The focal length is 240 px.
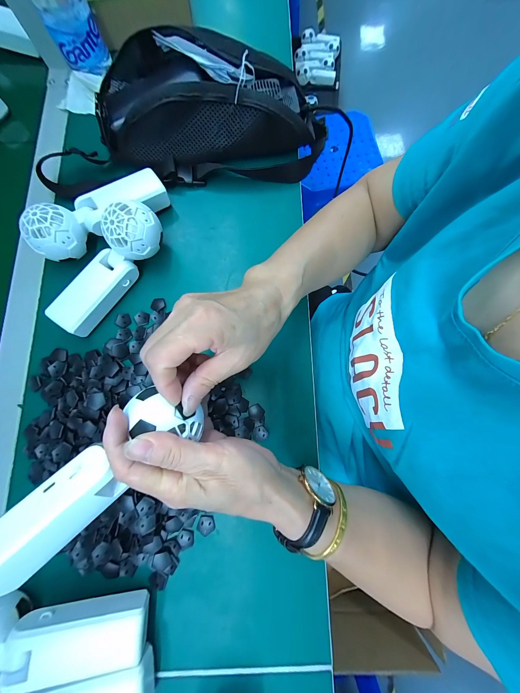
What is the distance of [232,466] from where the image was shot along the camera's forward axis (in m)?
0.160

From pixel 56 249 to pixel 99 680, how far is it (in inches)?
16.76

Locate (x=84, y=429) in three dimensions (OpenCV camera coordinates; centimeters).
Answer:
(-19.3, 9.1, 26.2)

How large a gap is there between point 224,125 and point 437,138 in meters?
0.250

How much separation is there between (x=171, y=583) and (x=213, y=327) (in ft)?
0.927

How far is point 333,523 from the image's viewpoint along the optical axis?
0.600 ft

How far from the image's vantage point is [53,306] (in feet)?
0.892

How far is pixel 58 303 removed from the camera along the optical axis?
27.3 centimetres

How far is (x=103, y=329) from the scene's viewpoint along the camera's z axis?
0.298 m

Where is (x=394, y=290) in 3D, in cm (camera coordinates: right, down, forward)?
(11.7, -4.9, 20.8)

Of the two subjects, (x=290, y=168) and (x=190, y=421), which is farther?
(x=290, y=168)

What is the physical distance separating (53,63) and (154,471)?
611 mm

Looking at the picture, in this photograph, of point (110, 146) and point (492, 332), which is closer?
point (492, 332)

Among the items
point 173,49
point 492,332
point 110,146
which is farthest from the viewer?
point 110,146

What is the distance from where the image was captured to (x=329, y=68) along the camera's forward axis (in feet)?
3.601

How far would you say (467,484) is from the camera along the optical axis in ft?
0.455

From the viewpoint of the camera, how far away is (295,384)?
0.962ft

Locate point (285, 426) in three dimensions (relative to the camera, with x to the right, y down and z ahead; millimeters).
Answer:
(30, 96, 283)

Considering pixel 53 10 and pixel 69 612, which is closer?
pixel 69 612

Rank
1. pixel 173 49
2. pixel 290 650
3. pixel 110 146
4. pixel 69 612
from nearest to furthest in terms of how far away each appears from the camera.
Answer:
pixel 69 612 → pixel 290 650 → pixel 173 49 → pixel 110 146

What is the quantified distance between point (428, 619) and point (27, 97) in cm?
90.2

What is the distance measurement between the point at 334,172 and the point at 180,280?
679mm

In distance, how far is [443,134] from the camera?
0.186 meters
